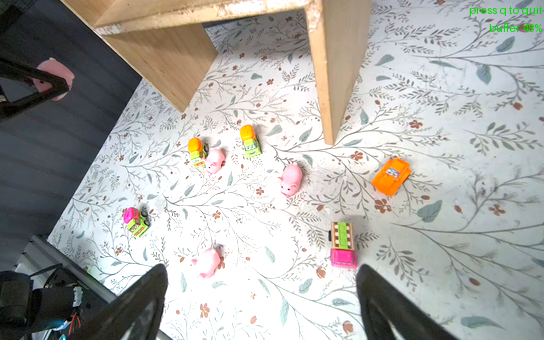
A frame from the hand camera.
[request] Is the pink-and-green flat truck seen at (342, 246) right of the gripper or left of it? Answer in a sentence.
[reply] Relative to my fingers, the pink-and-green flat truck seen at (342, 246) is on my right.
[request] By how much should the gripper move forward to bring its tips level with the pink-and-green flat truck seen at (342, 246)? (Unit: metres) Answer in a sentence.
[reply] Only counting the approach direction, the pink-and-green flat truck seen at (342, 246) is forward of the fingertip plane by 0.098 meters.
